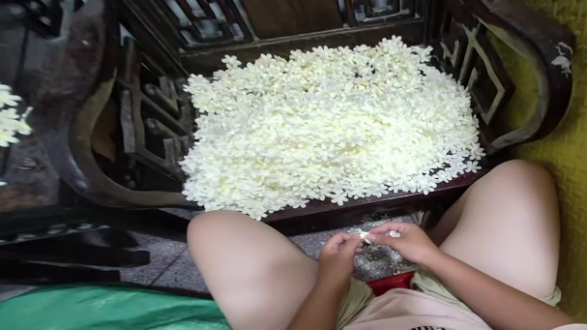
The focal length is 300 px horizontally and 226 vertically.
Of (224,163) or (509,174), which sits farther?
(224,163)

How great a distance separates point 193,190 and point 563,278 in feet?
2.186

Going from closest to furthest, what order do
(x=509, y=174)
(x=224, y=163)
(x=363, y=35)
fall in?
(x=509, y=174) < (x=224, y=163) < (x=363, y=35)

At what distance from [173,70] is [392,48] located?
460 mm

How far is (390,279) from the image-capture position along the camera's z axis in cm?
47.2

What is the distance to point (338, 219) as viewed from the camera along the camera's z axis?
2.896 ft

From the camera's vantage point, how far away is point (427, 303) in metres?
0.312

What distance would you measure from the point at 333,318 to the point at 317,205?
0.285m

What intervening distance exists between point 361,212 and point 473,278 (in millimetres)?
559

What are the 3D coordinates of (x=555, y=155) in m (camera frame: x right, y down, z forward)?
(0.388, -0.031, 0.392)

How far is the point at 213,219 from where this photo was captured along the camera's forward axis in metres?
0.480

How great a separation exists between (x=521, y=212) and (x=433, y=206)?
0.429 m

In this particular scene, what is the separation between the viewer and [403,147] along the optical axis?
20.97 inches

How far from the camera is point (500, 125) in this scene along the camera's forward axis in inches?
20.29

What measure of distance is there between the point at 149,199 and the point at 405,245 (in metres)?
0.384

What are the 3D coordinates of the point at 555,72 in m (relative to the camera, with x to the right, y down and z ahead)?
(0.301, -0.148, 0.331)

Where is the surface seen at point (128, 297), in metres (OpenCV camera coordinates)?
(-0.316, 0.345, 0.650)

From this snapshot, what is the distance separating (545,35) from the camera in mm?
360

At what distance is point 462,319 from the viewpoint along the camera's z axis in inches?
10.92

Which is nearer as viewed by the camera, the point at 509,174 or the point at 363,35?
the point at 509,174

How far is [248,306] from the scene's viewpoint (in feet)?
1.251

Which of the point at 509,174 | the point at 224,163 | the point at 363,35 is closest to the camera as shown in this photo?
the point at 509,174
